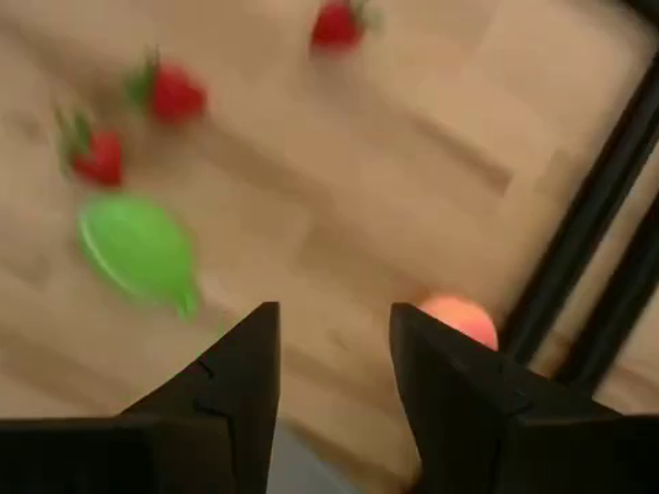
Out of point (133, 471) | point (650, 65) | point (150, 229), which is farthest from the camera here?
point (650, 65)

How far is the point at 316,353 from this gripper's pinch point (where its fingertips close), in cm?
19.7

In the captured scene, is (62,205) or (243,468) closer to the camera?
(243,468)

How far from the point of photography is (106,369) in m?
0.28

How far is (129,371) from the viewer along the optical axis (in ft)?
0.91

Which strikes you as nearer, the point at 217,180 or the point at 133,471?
the point at 133,471

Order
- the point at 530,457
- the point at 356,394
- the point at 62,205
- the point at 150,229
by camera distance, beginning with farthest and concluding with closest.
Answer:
the point at 356,394
the point at 62,205
the point at 150,229
the point at 530,457

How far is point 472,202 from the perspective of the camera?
31.1 centimetres

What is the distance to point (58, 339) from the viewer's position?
270mm

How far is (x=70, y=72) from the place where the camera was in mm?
261

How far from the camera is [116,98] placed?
267mm

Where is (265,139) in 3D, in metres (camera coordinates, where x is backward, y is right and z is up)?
(-0.284, -0.041, 0.069)

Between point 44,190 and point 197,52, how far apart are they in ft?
0.41

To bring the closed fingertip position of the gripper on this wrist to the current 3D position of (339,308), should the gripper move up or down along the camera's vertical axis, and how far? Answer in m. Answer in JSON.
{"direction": "down", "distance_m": 0.023}

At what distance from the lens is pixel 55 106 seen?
0.26 metres

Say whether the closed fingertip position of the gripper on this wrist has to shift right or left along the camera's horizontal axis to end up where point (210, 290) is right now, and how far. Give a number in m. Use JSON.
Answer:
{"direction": "left", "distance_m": 0.081}

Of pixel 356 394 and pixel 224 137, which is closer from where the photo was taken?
pixel 224 137

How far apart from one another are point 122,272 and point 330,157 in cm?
14.5

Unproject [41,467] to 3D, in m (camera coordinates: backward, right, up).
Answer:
(-0.033, -0.022, -0.017)

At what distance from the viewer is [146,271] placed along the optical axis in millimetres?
239

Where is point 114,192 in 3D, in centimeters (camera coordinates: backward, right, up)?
(-27.0, -13.4, 3.4)

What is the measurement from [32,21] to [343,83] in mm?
193

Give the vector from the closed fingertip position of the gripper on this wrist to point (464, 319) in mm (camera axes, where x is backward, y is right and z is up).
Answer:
(-174, 80, -27)

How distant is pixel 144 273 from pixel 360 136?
159 mm

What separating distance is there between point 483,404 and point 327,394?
0.819ft

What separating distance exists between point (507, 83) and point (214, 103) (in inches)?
7.75

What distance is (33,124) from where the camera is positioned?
0.26 m
